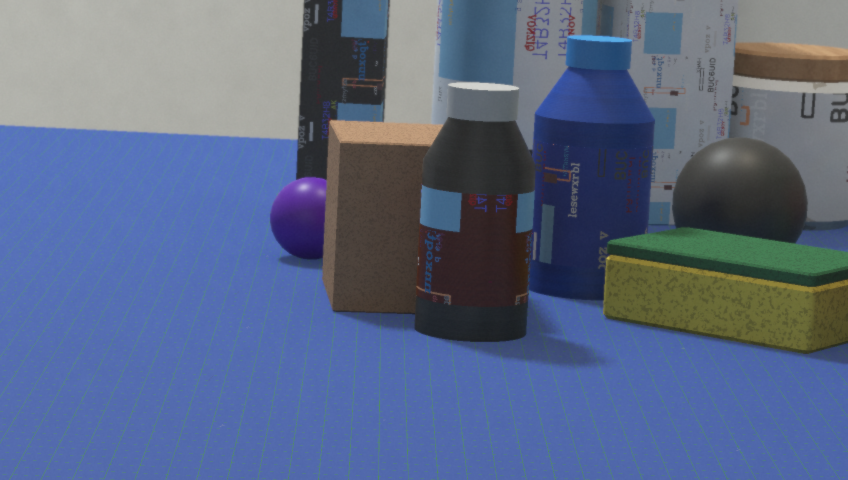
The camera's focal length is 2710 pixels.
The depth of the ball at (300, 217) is 1.29 m.
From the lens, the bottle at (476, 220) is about 1.12 m away.
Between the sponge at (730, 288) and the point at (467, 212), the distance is 0.12 m.
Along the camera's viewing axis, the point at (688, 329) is 1.17 m out.
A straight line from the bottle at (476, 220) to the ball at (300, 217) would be 0.19 m long.
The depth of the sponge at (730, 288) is 1.16 m.
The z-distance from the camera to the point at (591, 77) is 1.24 m.
